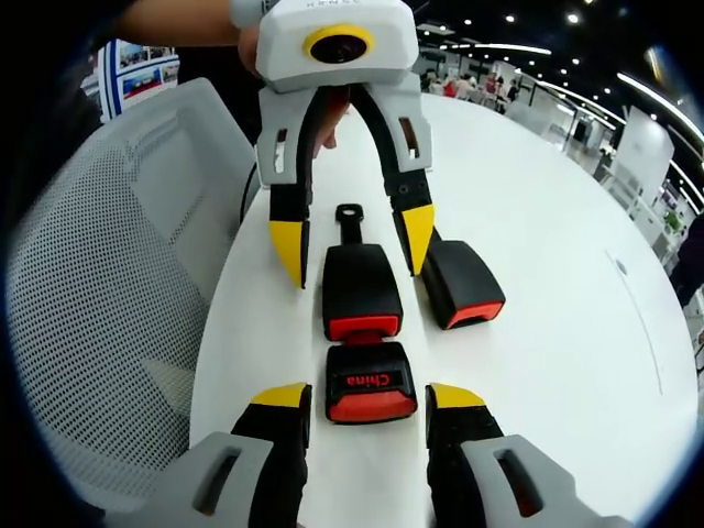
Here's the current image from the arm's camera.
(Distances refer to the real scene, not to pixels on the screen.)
### I'm wondering how far point (248,263) is from point (318,402).
Approx. 14.4 cm.

### What's the range from the camera to point (484,276)?
Approx. 17.1 cm.

### Relative to the camera, is point (248,263) farther off than point (429,197)?
Yep.

### is point (284,383) closer than 30 cm to the camera
Yep.

### Who's closer to the camera, point (318,402) or point (461,245)?
Point (318,402).

